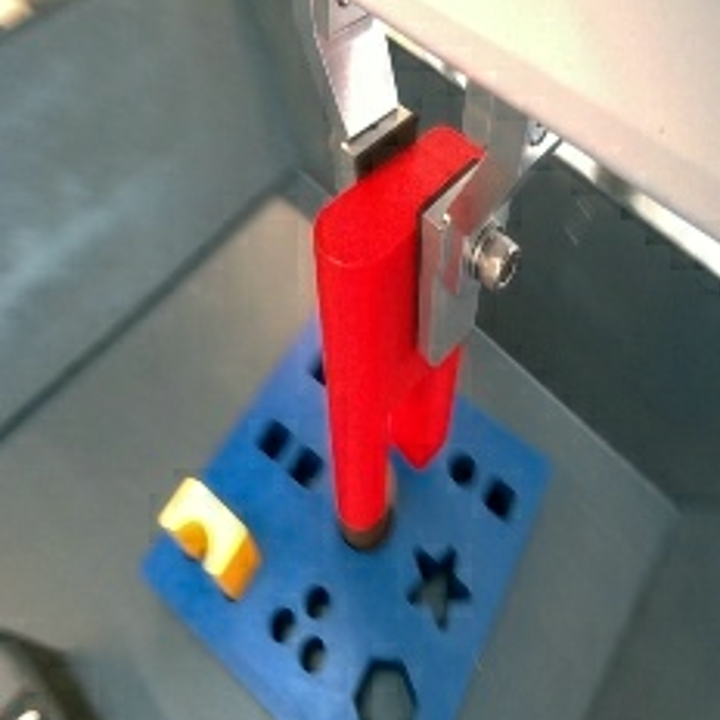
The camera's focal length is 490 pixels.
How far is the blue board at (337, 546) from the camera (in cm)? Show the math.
Physical size ≈ 22.9 cm
Edges: (211, 460), (482, 646)
Apparent size = sqrt((482 - 211)^2 + (646 - 460)^2) = 329 px
Depth = focal length * physical size / apparent size = 490 * 22.9 / 329 = 34.1 cm
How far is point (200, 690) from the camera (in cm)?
36.4
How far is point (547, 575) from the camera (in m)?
0.41
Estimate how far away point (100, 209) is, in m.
0.47
